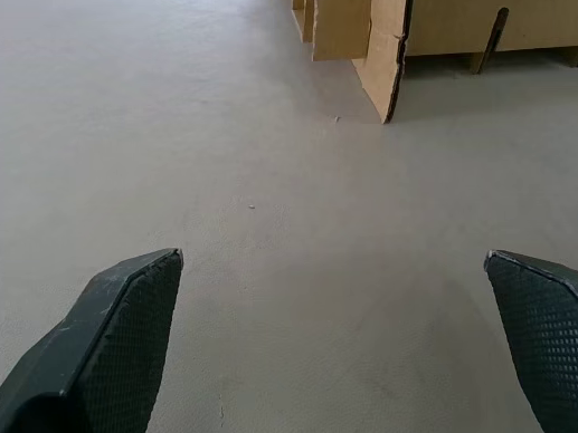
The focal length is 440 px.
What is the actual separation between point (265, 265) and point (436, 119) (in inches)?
3.21

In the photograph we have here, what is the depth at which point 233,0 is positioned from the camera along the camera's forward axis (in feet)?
0.68

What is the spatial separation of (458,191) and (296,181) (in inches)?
1.84

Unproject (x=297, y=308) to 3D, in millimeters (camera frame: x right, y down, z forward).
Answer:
(2, 21, 100)

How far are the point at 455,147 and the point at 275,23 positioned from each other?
0.330 feet

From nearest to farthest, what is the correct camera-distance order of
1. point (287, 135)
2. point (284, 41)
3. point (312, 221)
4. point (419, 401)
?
point (419, 401) < point (312, 221) < point (287, 135) < point (284, 41)

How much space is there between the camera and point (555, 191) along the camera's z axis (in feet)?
0.42

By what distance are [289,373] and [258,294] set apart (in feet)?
0.07

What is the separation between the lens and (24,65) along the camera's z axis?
0.17 meters

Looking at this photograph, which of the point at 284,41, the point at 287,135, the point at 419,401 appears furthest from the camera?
the point at 284,41

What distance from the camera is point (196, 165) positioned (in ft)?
0.44

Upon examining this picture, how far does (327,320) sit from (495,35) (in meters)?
0.13

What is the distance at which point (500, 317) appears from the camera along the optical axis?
95 mm

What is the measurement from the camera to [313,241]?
114 mm

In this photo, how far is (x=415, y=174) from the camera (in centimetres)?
13.1

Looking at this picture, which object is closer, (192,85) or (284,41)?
(192,85)

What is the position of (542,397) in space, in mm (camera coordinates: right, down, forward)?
(45, 32, 76)

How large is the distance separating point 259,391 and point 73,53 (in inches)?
6.02

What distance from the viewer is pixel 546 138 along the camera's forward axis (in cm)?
14.3

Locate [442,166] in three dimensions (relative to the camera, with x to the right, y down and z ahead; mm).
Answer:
(46, -15, 134)

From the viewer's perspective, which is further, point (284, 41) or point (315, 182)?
point (284, 41)

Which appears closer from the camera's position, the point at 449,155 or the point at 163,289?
the point at 163,289

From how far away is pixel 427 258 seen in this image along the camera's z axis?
11.0cm
